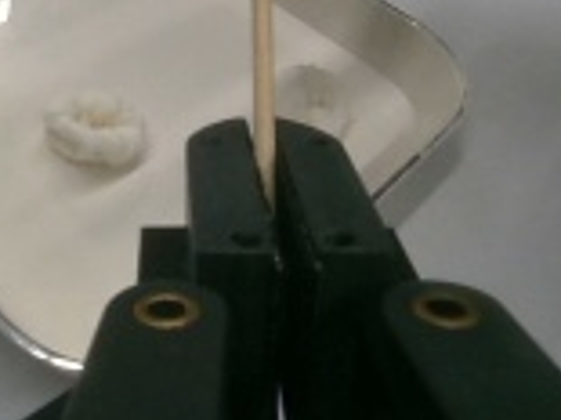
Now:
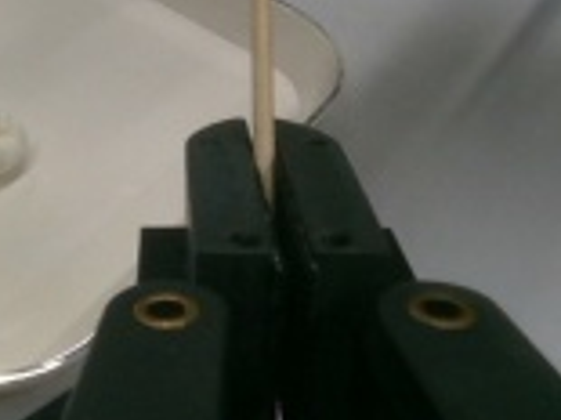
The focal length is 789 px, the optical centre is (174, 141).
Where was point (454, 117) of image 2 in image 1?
out of view
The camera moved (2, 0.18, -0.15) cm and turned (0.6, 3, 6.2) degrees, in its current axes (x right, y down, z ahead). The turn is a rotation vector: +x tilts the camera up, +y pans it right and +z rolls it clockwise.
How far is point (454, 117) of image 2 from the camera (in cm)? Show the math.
In image 1: out of view, so can't triangulate
Depth by eye: about 23.8 cm
